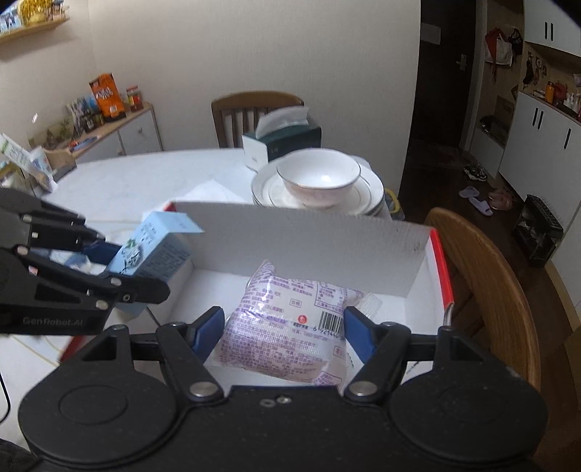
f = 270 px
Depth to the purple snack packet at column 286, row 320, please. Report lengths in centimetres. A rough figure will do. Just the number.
13
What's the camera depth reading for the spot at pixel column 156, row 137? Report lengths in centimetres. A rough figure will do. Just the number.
126
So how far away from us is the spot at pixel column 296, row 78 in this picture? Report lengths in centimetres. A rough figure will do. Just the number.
103
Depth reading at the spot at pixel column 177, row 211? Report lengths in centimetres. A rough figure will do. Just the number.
28
